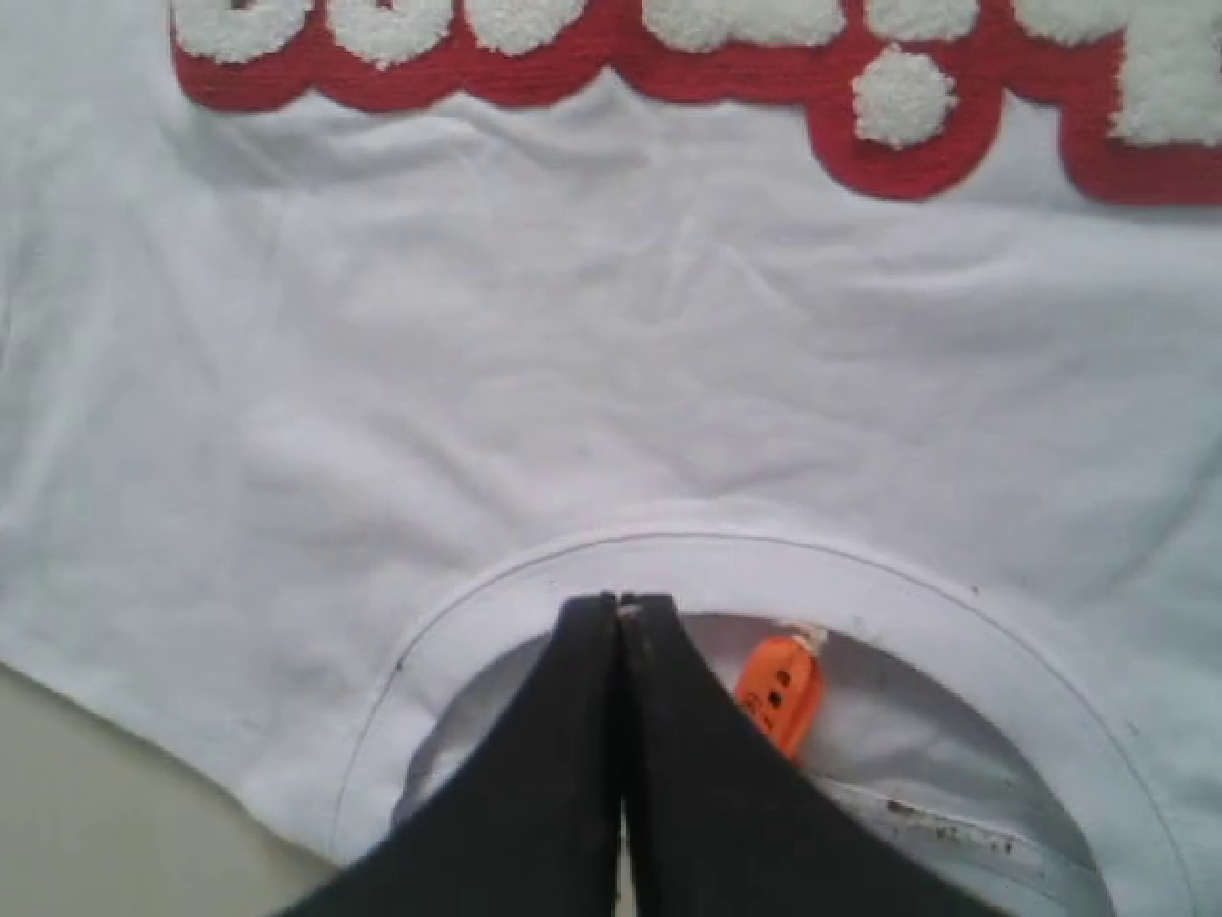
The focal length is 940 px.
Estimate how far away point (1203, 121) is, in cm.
18.4
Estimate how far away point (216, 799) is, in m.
0.267
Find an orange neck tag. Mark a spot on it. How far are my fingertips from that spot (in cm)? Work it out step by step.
Where the fingertips would meet: at (620, 666), depth ≈ 12.0 cm
Orange neck tag: at (778, 692), depth ≈ 19.6 cm
Ahead = object depth - fingertip depth = 19.6 - 12.0 = 7.6 cm
Right of the fingertips ≈ 3.4 cm
Down from the fingertips ≈ 2.6 cm
Straight-line distance = sqrt(ahead^2 + right^2 + down^2) = sqrt(7.6^2 + 3.4^2 + 2.6^2) = 8.7 cm
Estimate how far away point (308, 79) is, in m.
0.228
